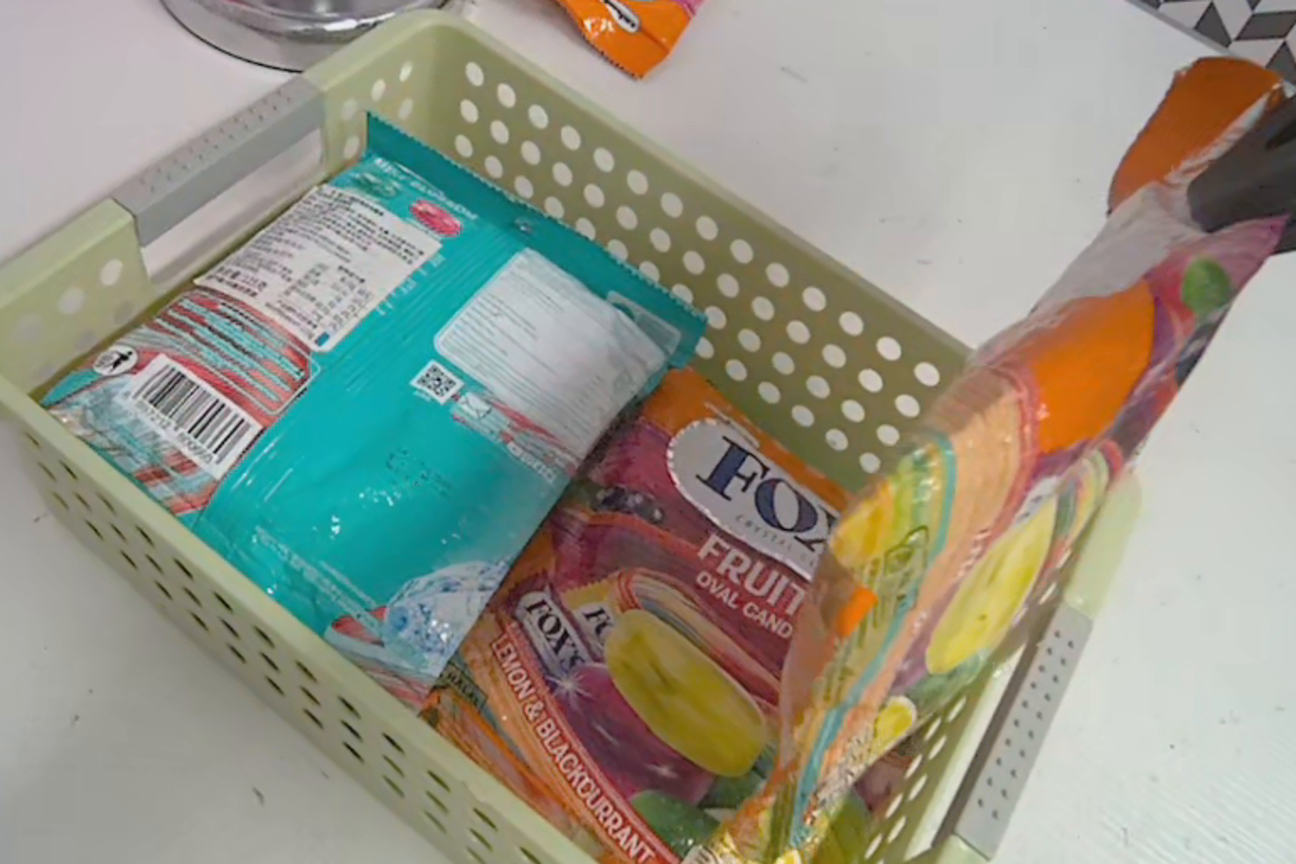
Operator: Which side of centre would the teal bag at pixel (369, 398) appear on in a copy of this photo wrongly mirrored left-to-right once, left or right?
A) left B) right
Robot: B
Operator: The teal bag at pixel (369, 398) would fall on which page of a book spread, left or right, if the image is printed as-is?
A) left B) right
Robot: A
